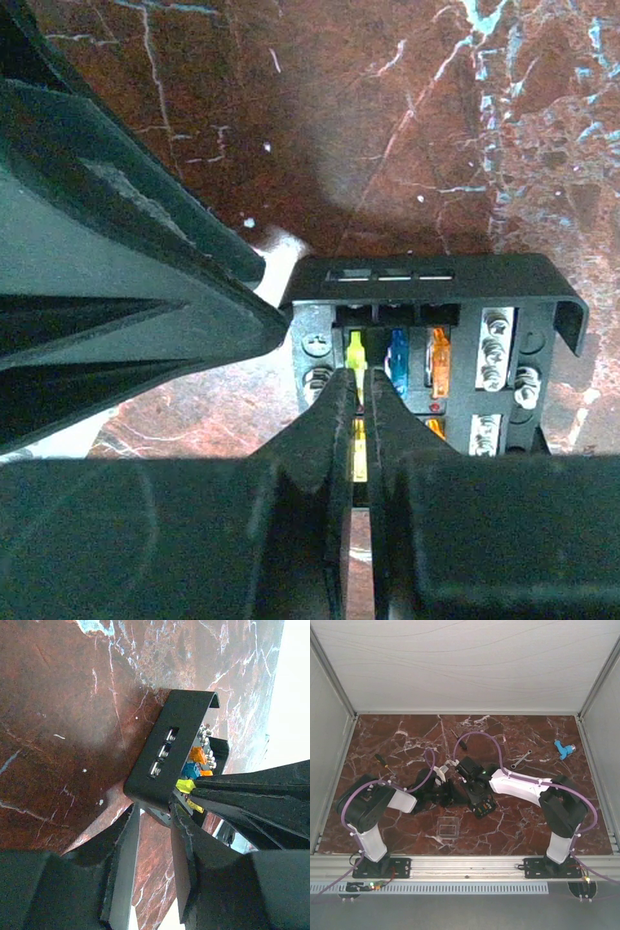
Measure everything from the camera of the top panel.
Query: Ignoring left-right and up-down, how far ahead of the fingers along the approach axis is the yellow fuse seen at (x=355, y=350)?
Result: about 6 mm
